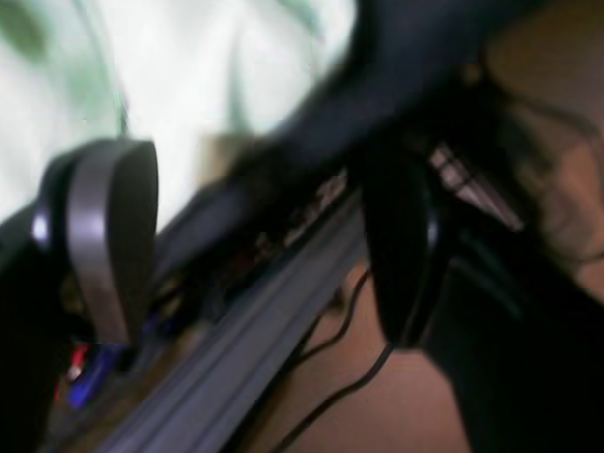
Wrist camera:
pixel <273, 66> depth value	0.12 m.
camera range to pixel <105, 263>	0.08 m.
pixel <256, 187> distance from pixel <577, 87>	0.74 m.
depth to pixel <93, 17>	0.15 m.
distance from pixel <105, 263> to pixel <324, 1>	0.08 m.
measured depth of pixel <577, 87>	0.74 m.
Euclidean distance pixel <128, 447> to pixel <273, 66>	0.31 m.
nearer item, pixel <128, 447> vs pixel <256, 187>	Pixel <256, 187>.
